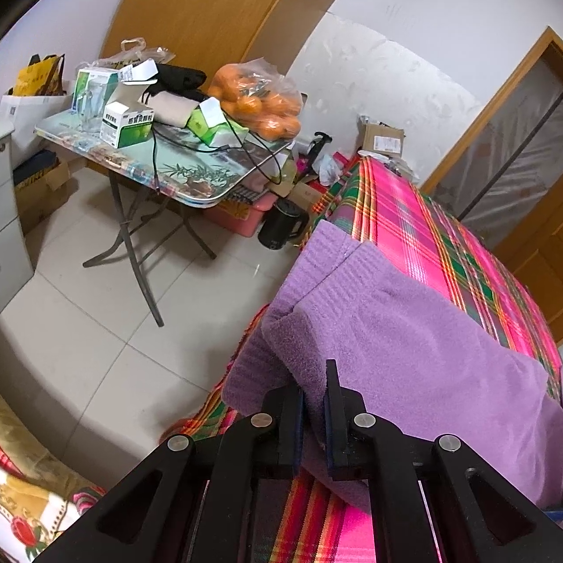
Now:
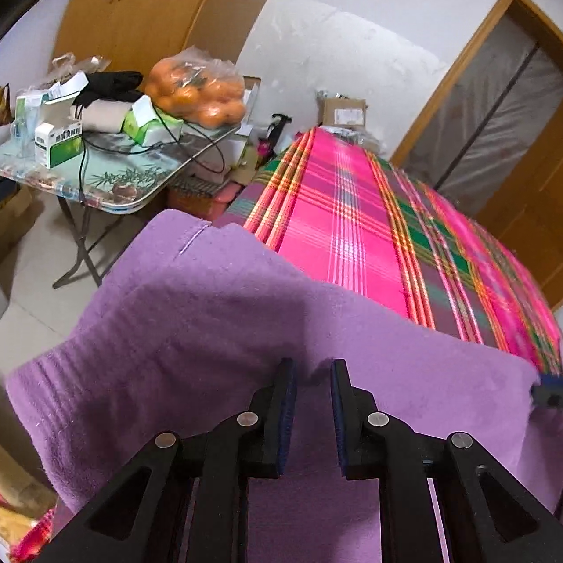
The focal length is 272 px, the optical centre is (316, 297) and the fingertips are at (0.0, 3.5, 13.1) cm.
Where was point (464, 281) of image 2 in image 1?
[489, 306]
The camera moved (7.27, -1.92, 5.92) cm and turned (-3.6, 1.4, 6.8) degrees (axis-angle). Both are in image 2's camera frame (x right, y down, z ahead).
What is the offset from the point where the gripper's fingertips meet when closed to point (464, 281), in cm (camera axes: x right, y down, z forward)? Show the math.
Match in image 1: (489, 306)
Lens distortion: too large to triangulate
Depth ≈ 31.2 cm
Right of the camera ≈ 19.0 cm
Down from the camera ≈ -2.0 cm
From the fingertips = (right, down, depth) - fingertips = (19.0, -2.0, 31.2) - (0.0, 3.5, 13.1) = (19.0, -5.5, 18.1) cm
Would closing now pinch that exact spot? no
